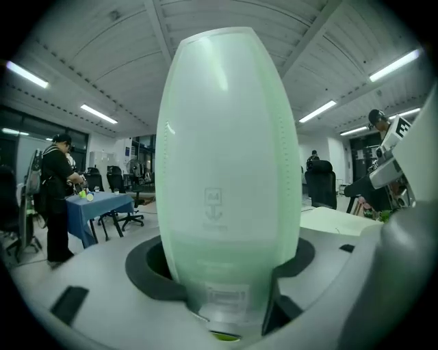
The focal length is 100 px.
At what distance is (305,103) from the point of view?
2111mm

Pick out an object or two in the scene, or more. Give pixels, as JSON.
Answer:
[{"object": "box", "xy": [225, 171]}]

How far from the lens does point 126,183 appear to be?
3879 millimetres

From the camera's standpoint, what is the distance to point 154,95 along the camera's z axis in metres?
1.87

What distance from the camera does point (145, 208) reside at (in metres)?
2.51

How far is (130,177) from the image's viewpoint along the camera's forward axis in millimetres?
4153

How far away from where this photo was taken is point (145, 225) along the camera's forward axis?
5.290 feet

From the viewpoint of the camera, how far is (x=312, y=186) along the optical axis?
1.01 meters

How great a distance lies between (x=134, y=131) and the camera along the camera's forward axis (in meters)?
3.23
